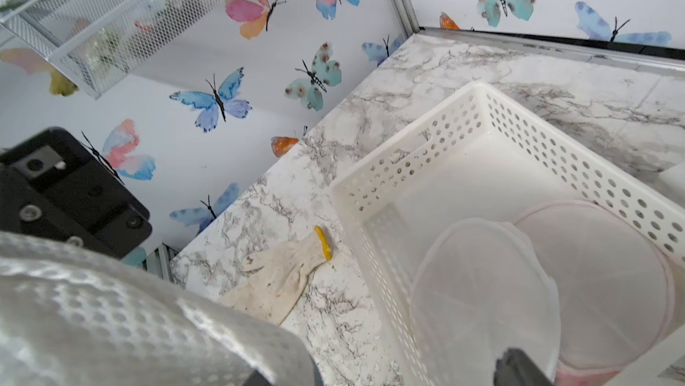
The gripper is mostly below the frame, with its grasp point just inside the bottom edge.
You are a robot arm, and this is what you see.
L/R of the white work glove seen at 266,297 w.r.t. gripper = left
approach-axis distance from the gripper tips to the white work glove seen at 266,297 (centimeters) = 30
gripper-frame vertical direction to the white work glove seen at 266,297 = down
